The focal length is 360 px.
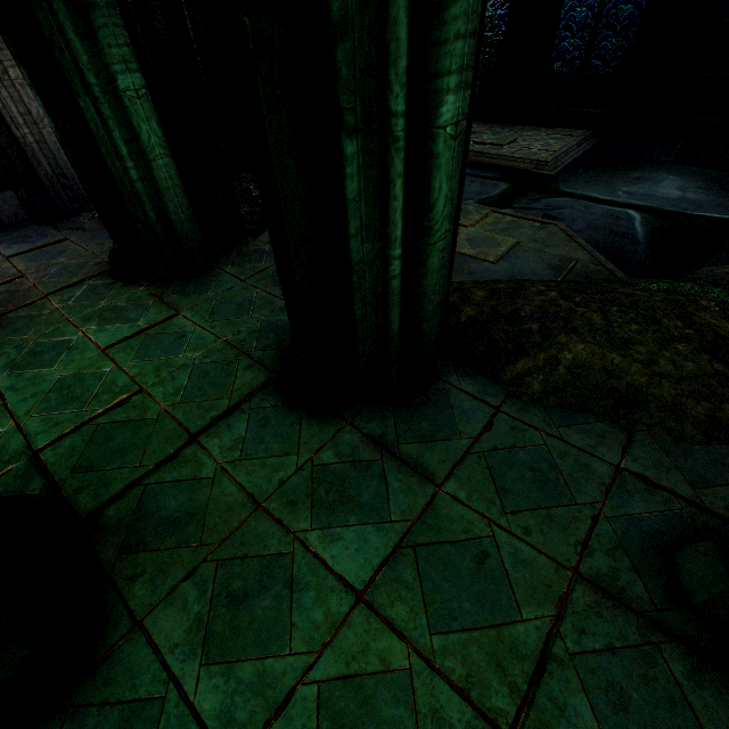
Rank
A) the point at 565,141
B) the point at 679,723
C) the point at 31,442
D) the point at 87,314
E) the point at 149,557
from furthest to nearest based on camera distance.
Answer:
the point at 565,141 > the point at 87,314 > the point at 31,442 > the point at 149,557 > the point at 679,723

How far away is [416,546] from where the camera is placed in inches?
81.4

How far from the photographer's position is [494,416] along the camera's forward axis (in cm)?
272

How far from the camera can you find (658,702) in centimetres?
154

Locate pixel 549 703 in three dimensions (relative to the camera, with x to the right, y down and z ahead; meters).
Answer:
(0.79, 1.44, 1.55)

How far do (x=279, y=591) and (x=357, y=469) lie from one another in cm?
80

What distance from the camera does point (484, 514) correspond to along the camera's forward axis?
2178 mm

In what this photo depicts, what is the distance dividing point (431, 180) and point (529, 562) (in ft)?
6.75

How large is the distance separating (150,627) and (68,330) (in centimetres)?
318

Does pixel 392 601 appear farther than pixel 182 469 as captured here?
No

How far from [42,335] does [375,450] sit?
143 inches

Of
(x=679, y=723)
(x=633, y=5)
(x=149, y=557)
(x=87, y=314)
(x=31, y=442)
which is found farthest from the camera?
(x=633, y=5)

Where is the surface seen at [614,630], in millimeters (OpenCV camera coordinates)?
(1179, 1254, 1719)

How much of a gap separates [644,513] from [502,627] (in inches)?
43.4

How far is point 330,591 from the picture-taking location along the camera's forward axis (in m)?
1.91

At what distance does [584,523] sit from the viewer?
6.93 ft

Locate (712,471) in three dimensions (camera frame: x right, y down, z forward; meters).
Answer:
(2.17, 0.66, 2.27)

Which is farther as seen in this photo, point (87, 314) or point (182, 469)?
point (87, 314)

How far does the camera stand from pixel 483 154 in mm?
8422

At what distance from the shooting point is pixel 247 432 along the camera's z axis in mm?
2686

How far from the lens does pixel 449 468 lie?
95.4 inches

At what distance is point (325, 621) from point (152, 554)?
1.08m

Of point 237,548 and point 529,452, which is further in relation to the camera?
point 529,452
